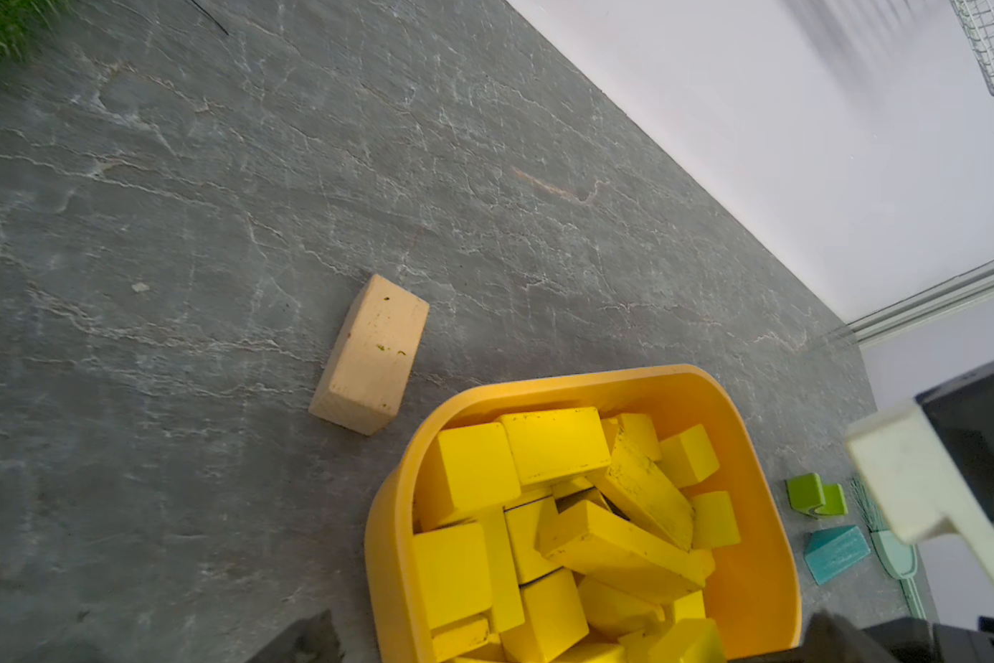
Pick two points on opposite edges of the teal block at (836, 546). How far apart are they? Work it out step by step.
True size ≈ 5.6 cm
Opposite edges: (808, 565), (860, 532)
Size in pixels = √((860 - 808)² + (565 - 532)²) = 62 px
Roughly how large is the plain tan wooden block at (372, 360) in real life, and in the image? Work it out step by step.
True size ≈ 6.4 cm
Opposite edges: (346, 427), (401, 288)
Size in pixels = √((401 - 346)² + (427 - 288)²) = 149 px
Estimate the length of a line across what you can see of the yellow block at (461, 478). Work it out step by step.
True size ≈ 3.1 cm
Opposite edges: (448, 430), (472, 515)
Size in pixels = √((472 - 448)² + (515 - 430)²) = 88 px
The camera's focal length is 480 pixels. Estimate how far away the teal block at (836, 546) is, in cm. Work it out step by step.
Depth = focal length × true size / size in pixels = 480 × 5.6 / 62 = 43.4 cm
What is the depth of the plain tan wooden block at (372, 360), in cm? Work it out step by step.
Depth = focal length × true size / size in pixels = 480 × 6.4 / 149 = 20.6 cm
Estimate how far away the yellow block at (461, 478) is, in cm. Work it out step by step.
Depth = focal length × true size / size in pixels = 480 × 3.1 / 88 = 16.9 cm
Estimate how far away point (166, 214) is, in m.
0.20
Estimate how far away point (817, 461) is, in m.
0.54
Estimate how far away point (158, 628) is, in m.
0.16
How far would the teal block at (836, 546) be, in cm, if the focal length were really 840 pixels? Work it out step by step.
Depth = focal length × true size / size in pixels = 840 × 5.6 / 62 = 75.9 cm
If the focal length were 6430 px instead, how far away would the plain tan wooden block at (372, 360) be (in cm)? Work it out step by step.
Depth = focal length × true size / size in pixels = 6430 × 6.4 / 149 = 276.2 cm
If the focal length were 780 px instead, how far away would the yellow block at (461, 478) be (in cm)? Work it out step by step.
Depth = focal length × true size / size in pixels = 780 × 3.1 / 88 = 27.5 cm
